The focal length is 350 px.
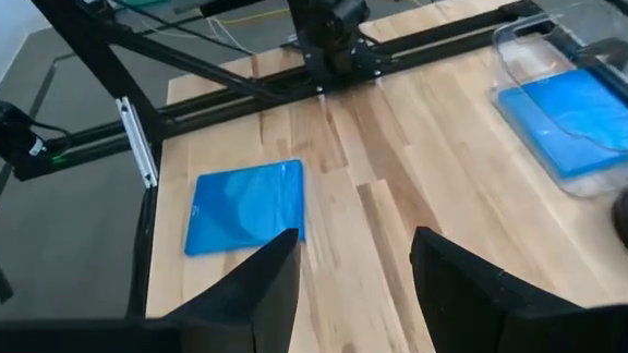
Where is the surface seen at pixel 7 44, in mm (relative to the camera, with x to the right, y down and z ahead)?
(-2423, -1045, 2827)

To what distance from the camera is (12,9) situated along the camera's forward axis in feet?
9.532

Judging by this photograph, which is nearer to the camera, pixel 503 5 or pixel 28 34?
pixel 503 5

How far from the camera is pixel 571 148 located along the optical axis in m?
0.466

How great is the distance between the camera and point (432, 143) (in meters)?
0.536

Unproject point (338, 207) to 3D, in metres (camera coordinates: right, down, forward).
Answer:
(0.035, 0.044, 0.501)

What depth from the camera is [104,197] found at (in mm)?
1790

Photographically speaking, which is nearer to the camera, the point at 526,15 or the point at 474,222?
the point at 474,222

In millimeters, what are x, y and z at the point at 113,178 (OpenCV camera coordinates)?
(-1047, 9, 1861)

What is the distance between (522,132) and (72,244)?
1.872m

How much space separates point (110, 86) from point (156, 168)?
150mm

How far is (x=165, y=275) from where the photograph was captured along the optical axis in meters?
0.496

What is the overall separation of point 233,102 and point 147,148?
0.174 meters

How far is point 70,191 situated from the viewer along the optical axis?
6.134 feet

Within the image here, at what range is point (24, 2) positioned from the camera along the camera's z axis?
3003 mm

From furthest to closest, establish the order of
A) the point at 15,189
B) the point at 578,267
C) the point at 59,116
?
the point at 59,116
the point at 15,189
the point at 578,267

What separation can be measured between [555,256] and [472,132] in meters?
0.212

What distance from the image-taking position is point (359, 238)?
0.467 meters

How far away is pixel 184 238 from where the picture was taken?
0.526m

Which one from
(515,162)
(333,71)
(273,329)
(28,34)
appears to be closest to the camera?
(273,329)

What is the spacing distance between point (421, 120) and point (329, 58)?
196 mm

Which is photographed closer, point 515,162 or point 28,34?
point 515,162

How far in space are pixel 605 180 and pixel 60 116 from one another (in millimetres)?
2765
